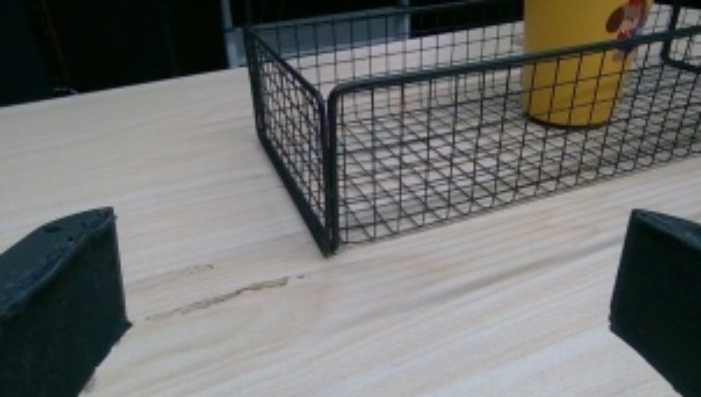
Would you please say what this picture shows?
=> The picture shows a black wire mesh basket with a yellow cup in it, on a pale wooden surface, with two dark gripper fingers at the edges.
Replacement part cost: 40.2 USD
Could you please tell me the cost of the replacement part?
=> The replacement part costs 40.2 USD.
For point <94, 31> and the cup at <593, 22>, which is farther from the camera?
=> Point <94, 31>
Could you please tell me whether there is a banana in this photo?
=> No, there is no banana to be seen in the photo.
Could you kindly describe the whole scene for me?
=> A black wire mesh basket sits on a light wooden surface with visible grain and a crack-like mark, and a yellow cup with a small cartoon picture stands inside it. Two dark gripper fingers reach in from the lower left and lower right. The background behind the surface is mostly dark.
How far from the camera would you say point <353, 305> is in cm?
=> 20.1cm
